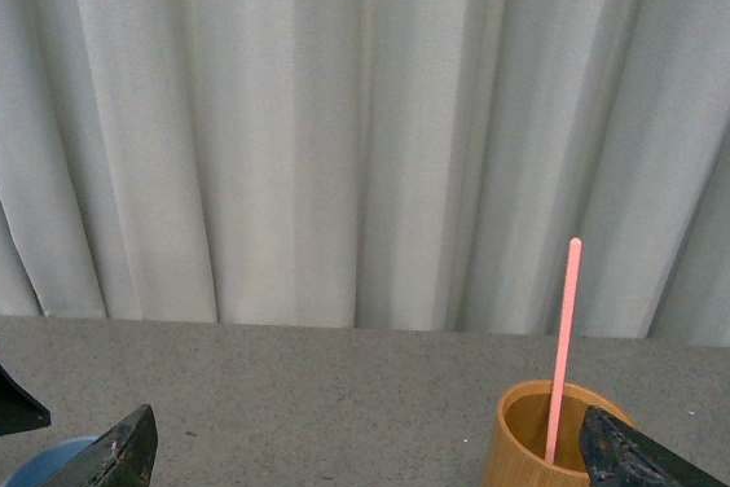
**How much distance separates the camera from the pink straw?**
33.1 cm

